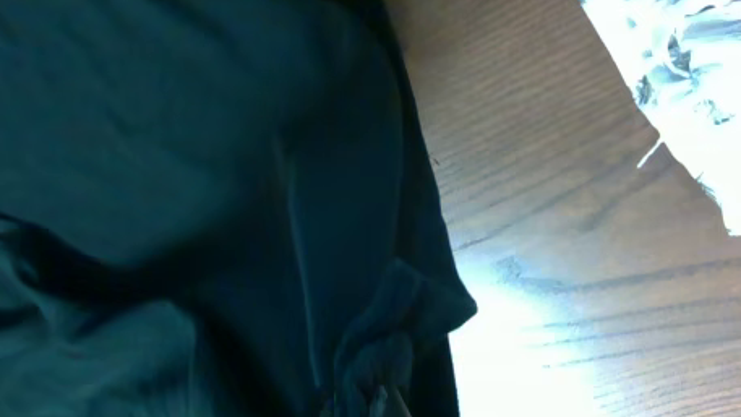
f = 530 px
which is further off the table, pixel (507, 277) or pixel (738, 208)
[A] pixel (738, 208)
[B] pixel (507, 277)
[A] pixel (738, 208)
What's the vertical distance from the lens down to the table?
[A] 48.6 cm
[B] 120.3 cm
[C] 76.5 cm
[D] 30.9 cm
[D] 30.9 cm
